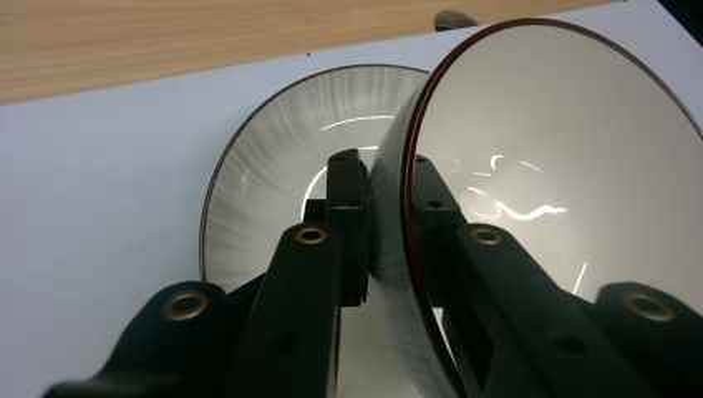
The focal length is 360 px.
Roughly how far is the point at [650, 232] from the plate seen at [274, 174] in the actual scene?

15.6 cm

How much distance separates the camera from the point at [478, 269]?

6.4 cm

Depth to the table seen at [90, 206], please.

15.3 cm

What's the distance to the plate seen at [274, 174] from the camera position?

16.6 cm

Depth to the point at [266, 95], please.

19.8 cm

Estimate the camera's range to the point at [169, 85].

18.6 cm

